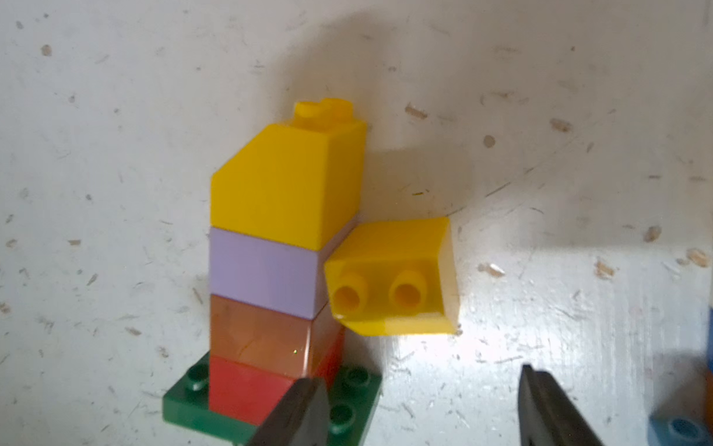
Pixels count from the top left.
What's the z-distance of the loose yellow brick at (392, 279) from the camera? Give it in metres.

0.104 metres

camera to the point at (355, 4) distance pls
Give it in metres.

0.116 metres

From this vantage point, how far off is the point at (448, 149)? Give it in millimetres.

121 millimetres

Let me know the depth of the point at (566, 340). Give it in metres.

0.129 metres

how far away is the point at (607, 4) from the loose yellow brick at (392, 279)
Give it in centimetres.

9.3 centimetres

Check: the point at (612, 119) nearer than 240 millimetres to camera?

Yes

